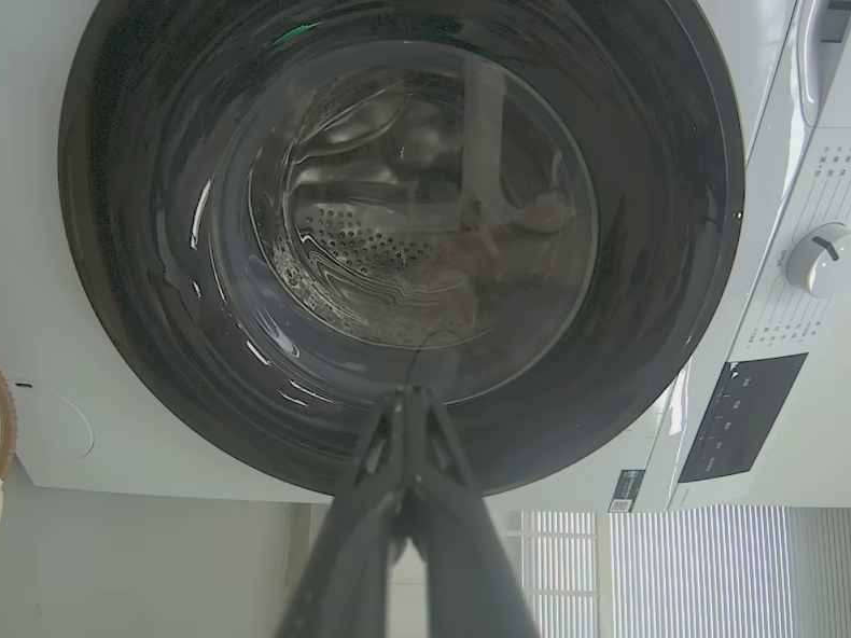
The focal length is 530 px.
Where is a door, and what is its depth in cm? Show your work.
Pixel: (141, 268)
Endpoints: (70, 247), (733, 247)
Span in the image = 733 − 70 = 663 px
Actual span ≈ 49.6 cm
Distance = focal length × actual span ÷ span in the image = 530 × 49.6 ÷ 663 = 39.7 cm
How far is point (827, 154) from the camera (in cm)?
38.2
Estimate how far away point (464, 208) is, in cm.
45.4
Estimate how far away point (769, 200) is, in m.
0.400
